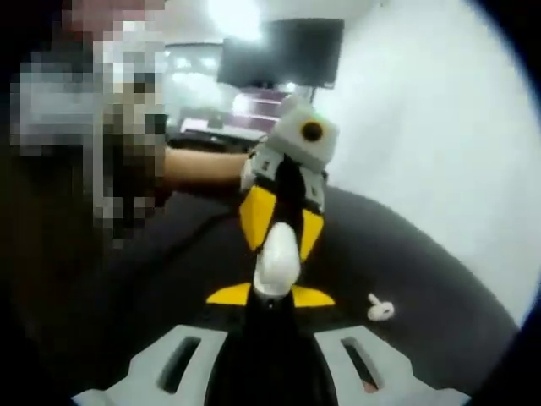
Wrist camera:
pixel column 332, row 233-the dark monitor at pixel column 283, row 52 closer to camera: pixel column 332, row 233
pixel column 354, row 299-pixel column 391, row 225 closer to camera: pixel column 354, row 299
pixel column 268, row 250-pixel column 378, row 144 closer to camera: pixel column 268, row 250
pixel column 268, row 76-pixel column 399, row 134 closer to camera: pixel column 399, row 134
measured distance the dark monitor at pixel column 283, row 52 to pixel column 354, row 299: 884 mm
